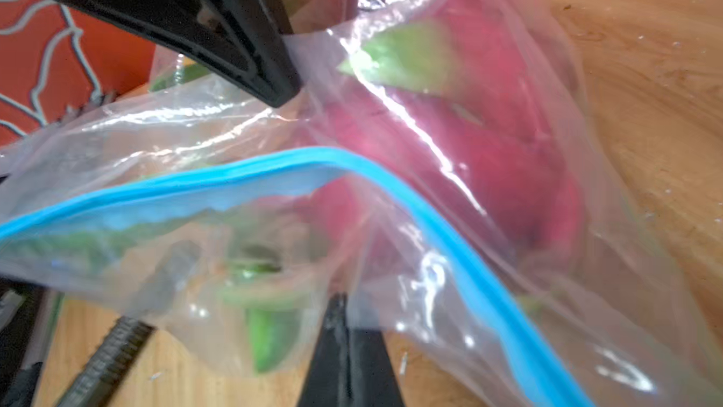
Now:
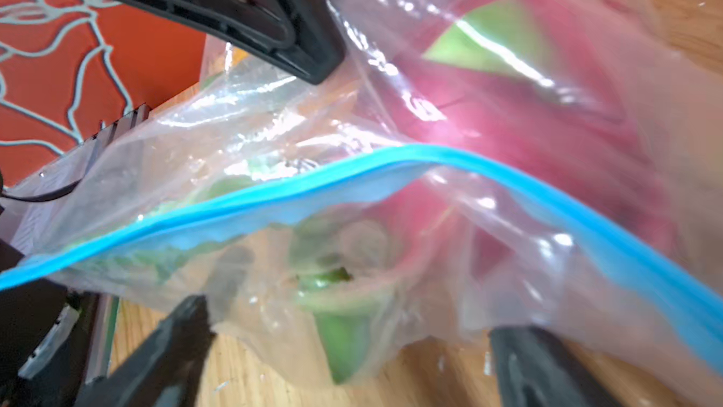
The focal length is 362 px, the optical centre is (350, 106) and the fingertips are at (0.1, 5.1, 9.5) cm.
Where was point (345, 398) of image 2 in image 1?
[270, 390]
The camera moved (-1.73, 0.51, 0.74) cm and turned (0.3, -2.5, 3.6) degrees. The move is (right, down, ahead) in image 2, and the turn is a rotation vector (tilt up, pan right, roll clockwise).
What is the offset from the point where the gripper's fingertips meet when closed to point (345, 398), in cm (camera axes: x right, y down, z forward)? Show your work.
Match in image 1: (270, 390)
Lens distortion: small
With the camera's turn undone = (270, 390) rotated by (-0.3, 2.5, -3.6) degrees = (304, 395)
Disparity in x = 304 − 345 = -41 px
Pixels from centre = 304 − 350 = -46 px
Depth = (focal length × move right − pixels from centre × move ahead) ÷ disparity = (362 × (-1.73) − (-46) × 0.74) ÷ (-41) = (-626.26 − (-34.04)) ÷ (-41) = -592.22 ÷ (-41) = 14.4 cm
Right of the camera ≈ -0.2 cm
Down from the camera ≈ 10.8 cm
From the fingertips = (right, down, depth) − fingertips = (-0.2, 10.8, 14.4) − (0.1, 5.1, 9.5) = (-0.3, 5.7, 4.9) cm
Would the fingertips close on that exact spot? no
